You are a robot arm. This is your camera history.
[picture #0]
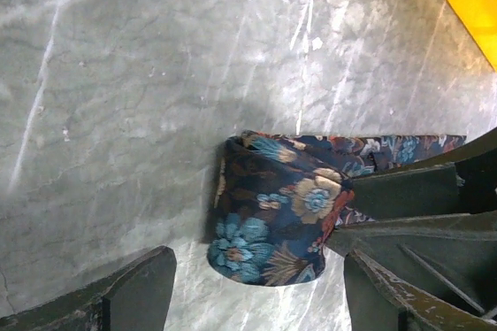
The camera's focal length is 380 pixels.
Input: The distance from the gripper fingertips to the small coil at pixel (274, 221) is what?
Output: 1.6 centimeters
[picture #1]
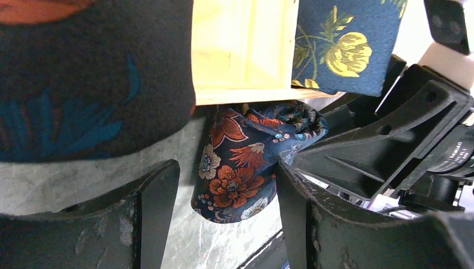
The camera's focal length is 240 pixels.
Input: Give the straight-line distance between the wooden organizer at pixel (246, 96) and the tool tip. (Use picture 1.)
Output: 4.9 centimeters
